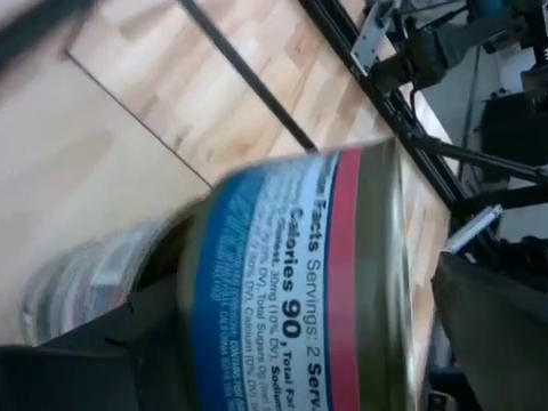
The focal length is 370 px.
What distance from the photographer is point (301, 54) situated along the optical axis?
0.574 m

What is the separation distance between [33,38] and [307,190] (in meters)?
0.310

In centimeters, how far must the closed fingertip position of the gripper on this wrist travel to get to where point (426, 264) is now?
69.5

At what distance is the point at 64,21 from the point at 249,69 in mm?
232

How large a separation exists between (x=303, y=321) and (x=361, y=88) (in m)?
0.668

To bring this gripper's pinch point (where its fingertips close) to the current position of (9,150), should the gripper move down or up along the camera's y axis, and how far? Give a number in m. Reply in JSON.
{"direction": "up", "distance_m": 0.058}

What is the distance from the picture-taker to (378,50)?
70.2 centimetres

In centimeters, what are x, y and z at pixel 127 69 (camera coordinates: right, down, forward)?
(-14.6, -13.7, 37.7)

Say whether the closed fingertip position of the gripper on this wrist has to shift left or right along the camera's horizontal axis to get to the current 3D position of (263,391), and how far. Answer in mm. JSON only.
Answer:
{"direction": "left", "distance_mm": 17}

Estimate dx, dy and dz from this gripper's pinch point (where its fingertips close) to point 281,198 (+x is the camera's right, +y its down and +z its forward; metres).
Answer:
(-0.013, -0.022, -0.025)

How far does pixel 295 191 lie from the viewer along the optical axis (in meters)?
0.083

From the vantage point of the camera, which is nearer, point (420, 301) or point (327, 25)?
point (327, 25)

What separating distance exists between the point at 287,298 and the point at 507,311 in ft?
0.144

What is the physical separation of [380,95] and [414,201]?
22.4cm

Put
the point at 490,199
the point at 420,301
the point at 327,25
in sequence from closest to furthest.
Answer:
the point at 327,25 < the point at 420,301 < the point at 490,199

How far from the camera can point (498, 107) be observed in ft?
11.564

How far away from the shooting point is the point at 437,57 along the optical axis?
0.603m

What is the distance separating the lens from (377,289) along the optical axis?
0.068 m

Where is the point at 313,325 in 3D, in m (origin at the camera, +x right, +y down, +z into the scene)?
(0.008, 0.023, 0.070)

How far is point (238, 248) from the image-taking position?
0.078 meters

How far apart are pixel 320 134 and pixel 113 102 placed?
330 millimetres

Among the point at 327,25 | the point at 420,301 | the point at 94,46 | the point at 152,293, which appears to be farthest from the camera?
the point at 420,301

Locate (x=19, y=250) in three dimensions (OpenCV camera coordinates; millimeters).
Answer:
(-171, 31, 255)

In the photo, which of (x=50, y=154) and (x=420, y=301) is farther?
(x=420, y=301)

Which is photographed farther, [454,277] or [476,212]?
[476,212]

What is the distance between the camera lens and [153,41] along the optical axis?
402mm

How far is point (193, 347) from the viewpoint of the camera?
76 millimetres
